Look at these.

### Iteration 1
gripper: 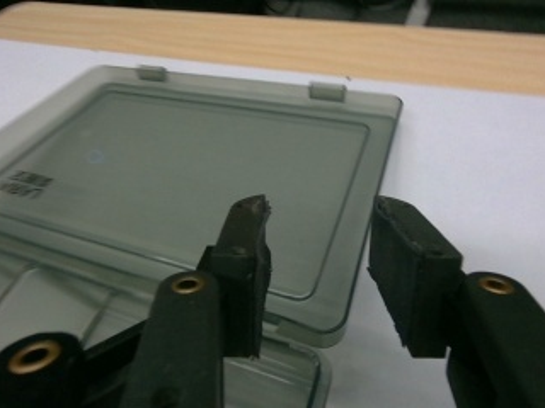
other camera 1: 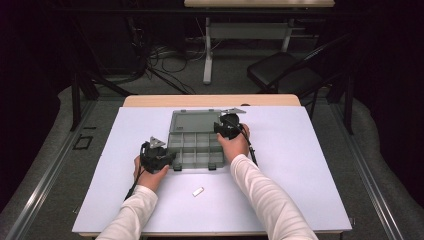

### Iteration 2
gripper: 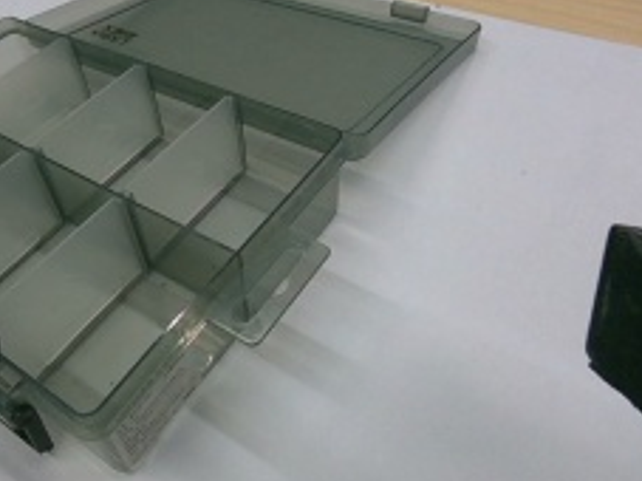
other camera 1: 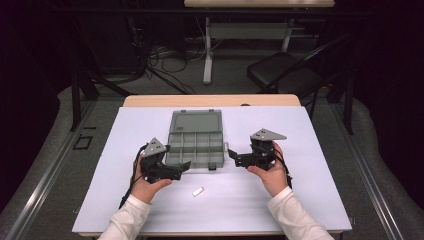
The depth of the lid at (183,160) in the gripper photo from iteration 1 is 19.9 cm.
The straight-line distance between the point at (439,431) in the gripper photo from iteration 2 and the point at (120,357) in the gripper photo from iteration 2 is 10.6 cm.
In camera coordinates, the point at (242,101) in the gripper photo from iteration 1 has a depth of 22.1 cm.
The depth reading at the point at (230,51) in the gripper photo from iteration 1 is 29.6 cm.
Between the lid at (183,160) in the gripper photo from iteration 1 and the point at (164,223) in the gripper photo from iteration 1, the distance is 4.2 cm.
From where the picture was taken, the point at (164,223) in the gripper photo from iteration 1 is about 17.2 cm away.
